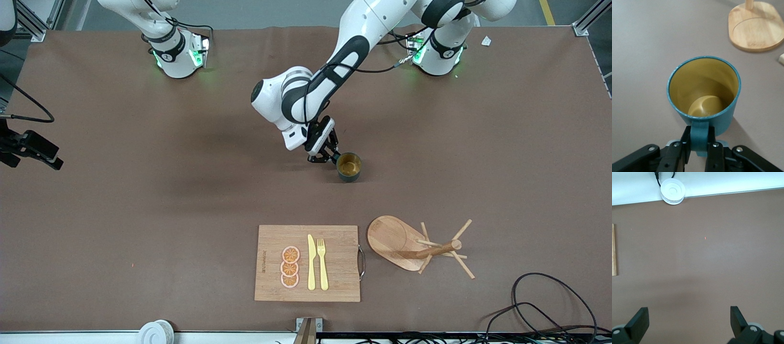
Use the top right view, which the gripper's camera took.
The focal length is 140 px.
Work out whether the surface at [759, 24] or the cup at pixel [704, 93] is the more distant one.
surface at [759, 24]
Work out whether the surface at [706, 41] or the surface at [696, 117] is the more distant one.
surface at [706, 41]
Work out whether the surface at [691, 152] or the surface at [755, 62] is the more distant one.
surface at [755, 62]
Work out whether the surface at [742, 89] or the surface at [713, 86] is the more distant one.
surface at [742, 89]
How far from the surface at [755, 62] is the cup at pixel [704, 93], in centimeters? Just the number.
14.7
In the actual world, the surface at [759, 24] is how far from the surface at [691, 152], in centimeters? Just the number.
34.7
